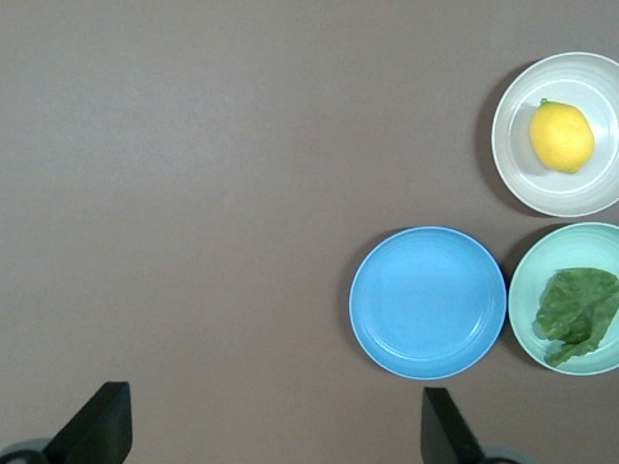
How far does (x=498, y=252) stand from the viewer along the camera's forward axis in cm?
63.8

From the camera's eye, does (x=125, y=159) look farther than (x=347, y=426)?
No

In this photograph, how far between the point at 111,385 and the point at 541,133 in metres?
0.563

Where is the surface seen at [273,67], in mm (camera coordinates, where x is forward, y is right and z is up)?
(612, -45, 205)

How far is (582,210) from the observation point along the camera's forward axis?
611 mm

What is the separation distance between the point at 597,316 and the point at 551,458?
20.7 centimetres

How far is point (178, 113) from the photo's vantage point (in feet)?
2.036

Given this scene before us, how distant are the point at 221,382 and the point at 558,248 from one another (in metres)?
0.471

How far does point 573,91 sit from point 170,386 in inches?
25.21

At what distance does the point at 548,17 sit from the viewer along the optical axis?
0.601m

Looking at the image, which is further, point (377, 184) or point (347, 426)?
point (347, 426)

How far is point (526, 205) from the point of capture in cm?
62.9

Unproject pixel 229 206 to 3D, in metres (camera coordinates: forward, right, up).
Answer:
(0.635, -0.102, 0.033)

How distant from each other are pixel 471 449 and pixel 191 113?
57.4cm

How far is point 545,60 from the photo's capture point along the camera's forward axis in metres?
0.584

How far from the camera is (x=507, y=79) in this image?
24.07 inches

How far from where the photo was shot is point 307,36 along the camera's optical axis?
60.7 cm

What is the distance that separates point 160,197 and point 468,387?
0.476 metres

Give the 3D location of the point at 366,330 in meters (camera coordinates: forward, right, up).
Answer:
(0.641, 0.073, -0.127)

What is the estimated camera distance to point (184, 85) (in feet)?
2.021
